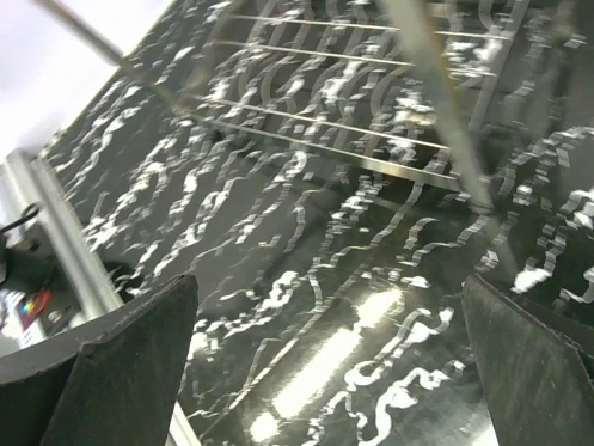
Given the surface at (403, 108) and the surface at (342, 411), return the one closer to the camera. surface at (342, 411)
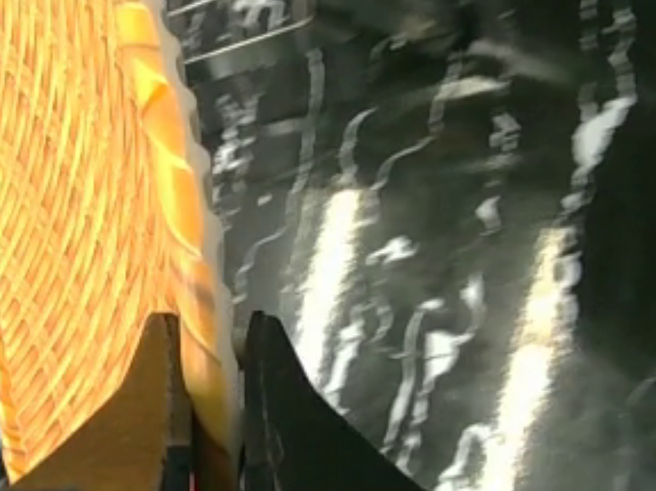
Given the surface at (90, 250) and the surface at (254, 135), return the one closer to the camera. surface at (90, 250)
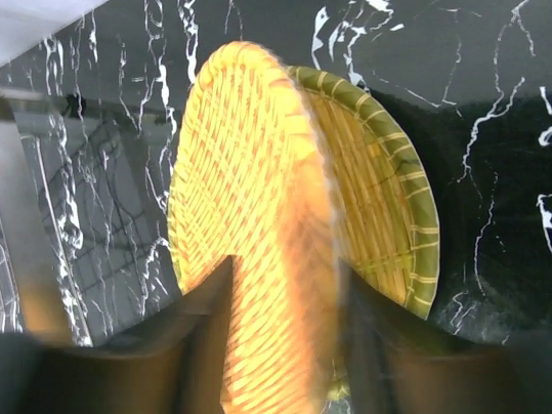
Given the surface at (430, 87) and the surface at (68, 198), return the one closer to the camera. surface at (430, 87)
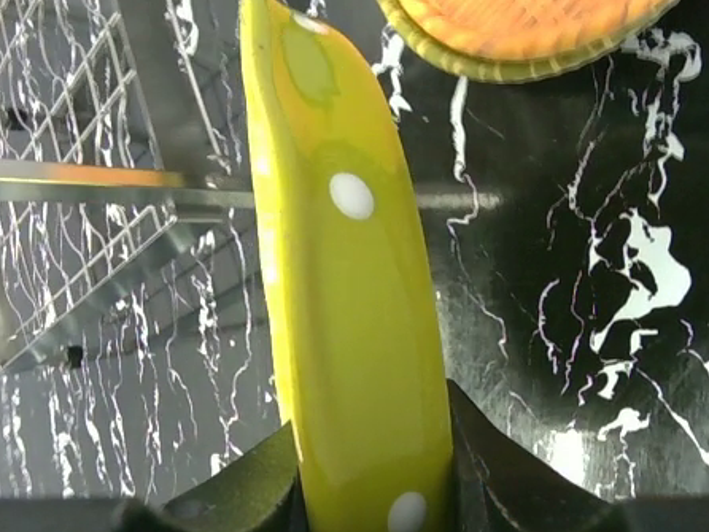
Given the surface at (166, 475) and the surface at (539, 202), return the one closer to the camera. surface at (539, 202)
